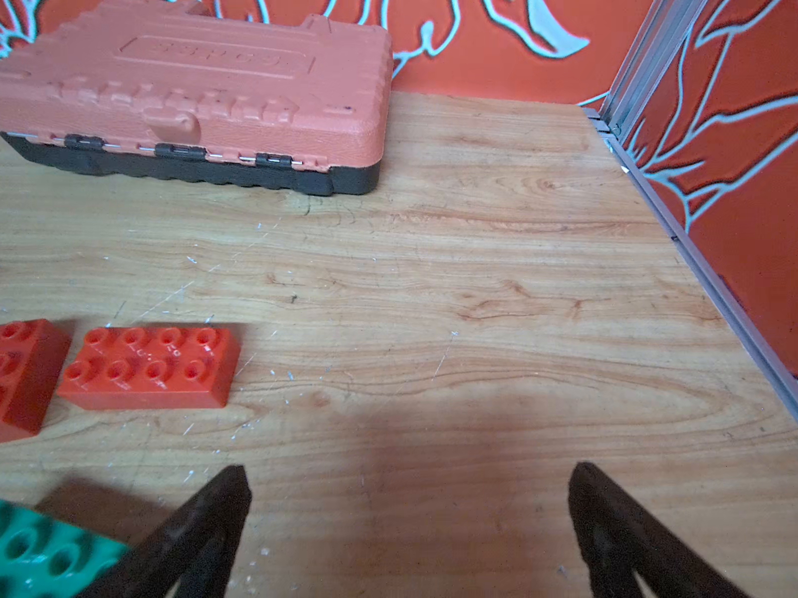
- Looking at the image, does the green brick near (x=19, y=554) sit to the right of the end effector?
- no
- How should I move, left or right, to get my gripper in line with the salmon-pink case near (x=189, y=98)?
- left
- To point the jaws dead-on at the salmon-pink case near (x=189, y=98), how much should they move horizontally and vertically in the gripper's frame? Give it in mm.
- 144 mm left / 96 mm up
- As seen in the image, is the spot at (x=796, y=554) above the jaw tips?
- no
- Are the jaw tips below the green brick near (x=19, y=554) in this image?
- no
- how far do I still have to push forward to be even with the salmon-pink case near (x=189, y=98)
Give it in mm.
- 181 mm
